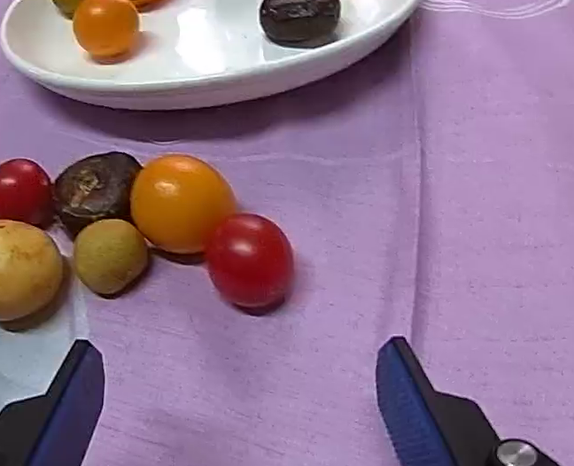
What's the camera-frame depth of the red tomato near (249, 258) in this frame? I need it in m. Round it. 0.17
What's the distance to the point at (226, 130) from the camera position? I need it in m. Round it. 0.25
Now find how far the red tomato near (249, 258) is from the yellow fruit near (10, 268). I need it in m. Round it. 0.08
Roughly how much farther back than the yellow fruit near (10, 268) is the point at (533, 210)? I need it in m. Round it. 0.03
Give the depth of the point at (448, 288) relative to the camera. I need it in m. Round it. 0.18
